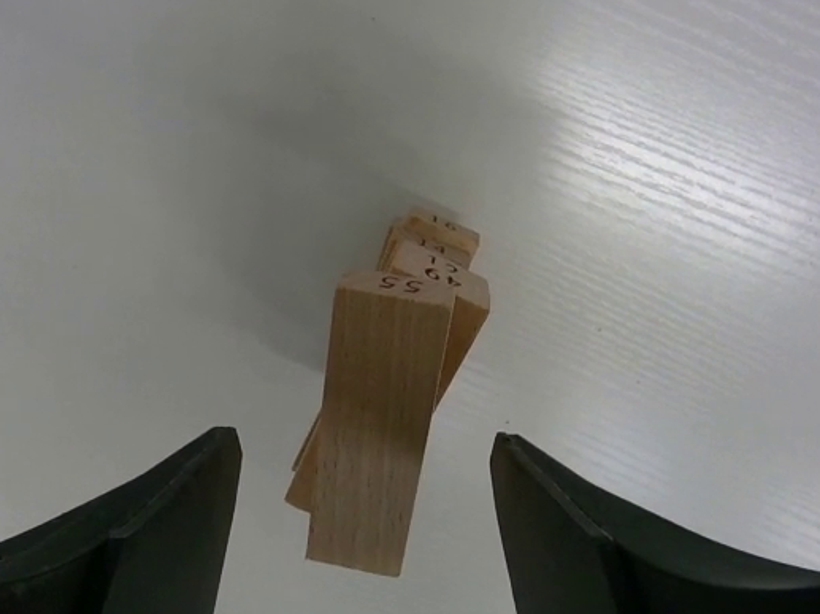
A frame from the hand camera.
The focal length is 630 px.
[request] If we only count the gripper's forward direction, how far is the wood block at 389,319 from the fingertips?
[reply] Moving straight along its axis, the tool tip reaches the level of the wood block at 389,319 after 0.6cm.
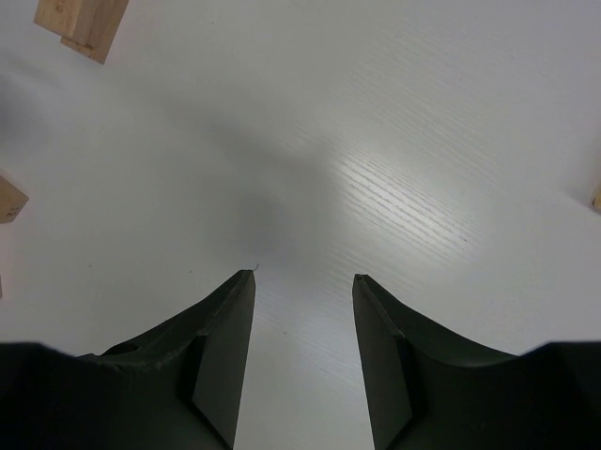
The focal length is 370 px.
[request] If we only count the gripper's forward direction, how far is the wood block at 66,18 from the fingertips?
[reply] Moving straight along its axis, the tool tip reaches the level of the wood block at 66,18 after 15.9cm.
